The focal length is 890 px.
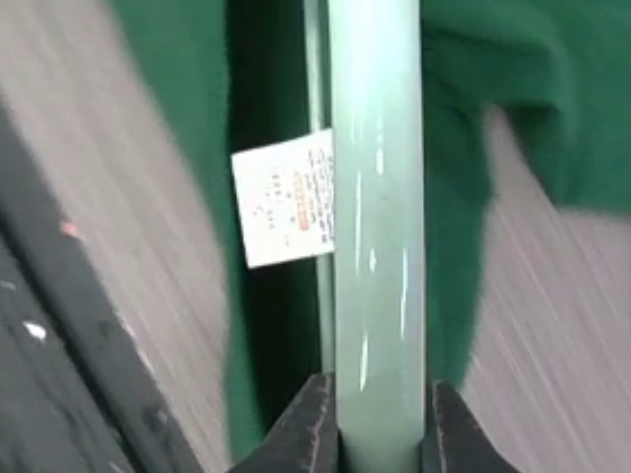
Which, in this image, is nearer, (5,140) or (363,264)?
(363,264)

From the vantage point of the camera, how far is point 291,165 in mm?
179

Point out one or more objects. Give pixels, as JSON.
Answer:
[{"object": "hanger", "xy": [372, 149]}]

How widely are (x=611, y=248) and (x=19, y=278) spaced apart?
0.31m

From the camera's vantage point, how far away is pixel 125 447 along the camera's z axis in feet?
1.48

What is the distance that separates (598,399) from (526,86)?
17.5 centimetres

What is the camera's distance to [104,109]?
0.46 m

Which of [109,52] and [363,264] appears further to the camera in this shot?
[109,52]

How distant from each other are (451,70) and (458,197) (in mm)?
66

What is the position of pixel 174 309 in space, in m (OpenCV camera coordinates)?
(-0.070, 0.038, 0.457)

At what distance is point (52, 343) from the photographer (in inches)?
17.76

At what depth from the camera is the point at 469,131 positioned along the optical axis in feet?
1.54

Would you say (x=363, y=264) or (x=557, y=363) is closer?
(x=363, y=264)

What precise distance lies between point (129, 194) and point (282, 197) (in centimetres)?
29.1

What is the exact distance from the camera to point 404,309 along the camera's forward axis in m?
0.11

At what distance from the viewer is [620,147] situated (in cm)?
45.6

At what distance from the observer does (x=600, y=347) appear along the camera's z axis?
473 mm

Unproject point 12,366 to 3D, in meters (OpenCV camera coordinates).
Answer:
(-0.148, 0.064, 0.448)
